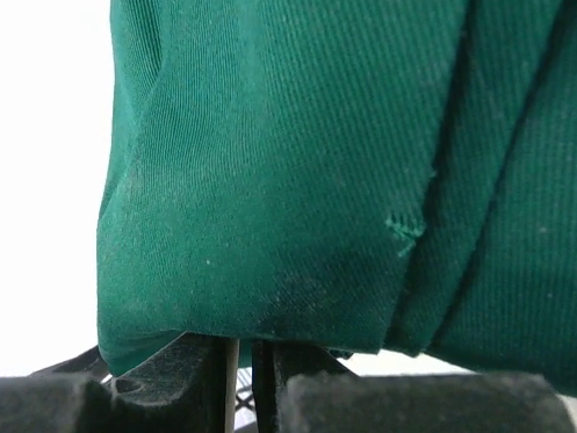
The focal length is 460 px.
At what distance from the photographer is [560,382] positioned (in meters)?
0.088

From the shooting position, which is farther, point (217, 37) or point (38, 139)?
point (38, 139)

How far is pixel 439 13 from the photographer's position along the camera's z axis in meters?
0.074

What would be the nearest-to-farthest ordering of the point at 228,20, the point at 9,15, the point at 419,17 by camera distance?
the point at 419,17 → the point at 228,20 → the point at 9,15

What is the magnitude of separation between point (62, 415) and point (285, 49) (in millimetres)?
72

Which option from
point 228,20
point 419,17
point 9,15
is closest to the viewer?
point 419,17

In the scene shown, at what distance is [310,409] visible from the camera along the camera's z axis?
34 millimetres

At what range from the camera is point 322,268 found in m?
0.090

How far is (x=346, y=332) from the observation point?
0.094 m

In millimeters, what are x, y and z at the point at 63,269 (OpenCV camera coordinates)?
(-362, 86, 713)

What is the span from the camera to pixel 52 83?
2.241ft

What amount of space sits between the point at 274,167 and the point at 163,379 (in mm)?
44

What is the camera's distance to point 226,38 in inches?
3.88

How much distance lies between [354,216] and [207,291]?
1.45 inches

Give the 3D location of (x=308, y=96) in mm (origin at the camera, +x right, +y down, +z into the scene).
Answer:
(3, -22, 85)

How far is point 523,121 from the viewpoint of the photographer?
80mm

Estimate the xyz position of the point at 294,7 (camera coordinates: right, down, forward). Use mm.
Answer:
(1, -36, 82)

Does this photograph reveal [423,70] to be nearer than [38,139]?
Yes

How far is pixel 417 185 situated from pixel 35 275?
0.753 meters

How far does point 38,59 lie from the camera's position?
672 millimetres

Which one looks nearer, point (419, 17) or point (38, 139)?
point (419, 17)

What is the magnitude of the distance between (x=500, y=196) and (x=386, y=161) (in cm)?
2.2
